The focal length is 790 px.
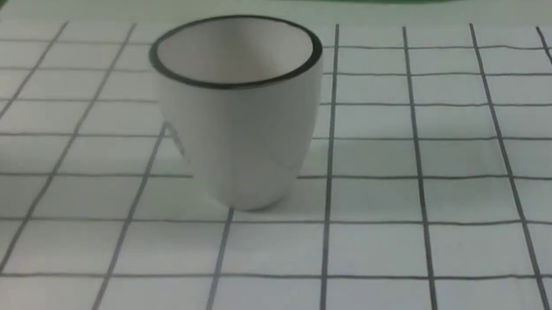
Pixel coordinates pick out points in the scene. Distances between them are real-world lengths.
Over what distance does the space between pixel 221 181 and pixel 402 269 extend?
95 mm

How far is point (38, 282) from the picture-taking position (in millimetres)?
356

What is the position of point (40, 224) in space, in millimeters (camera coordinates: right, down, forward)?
(-109, 34, 392)

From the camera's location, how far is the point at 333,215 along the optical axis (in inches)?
15.13

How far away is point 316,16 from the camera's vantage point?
1.942 ft

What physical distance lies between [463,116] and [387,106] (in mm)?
45

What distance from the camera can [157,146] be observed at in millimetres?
447

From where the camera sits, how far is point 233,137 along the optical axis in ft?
1.163

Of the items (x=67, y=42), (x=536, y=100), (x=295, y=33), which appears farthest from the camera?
(x=67, y=42)

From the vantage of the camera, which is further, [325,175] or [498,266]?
[325,175]

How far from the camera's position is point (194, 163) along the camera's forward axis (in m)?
0.381

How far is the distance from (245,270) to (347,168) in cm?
9.4

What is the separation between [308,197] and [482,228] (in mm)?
88

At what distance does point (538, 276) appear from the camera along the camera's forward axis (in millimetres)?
336

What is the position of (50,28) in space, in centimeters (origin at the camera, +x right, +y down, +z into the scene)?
(-15.3, -8.6, 58.6)

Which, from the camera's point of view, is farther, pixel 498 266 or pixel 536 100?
pixel 536 100

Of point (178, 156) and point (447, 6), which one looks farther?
point (447, 6)

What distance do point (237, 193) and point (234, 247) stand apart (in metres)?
0.028

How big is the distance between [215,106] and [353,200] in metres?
0.090

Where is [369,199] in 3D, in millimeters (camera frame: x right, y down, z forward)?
(46, 22, 394)

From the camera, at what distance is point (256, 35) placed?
0.398m

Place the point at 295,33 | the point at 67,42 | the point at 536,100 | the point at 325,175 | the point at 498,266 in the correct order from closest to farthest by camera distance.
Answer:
the point at 498,266 < the point at 295,33 < the point at 325,175 < the point at 536,100 < the point at 67,42

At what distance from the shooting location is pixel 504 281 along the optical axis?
0.335 m
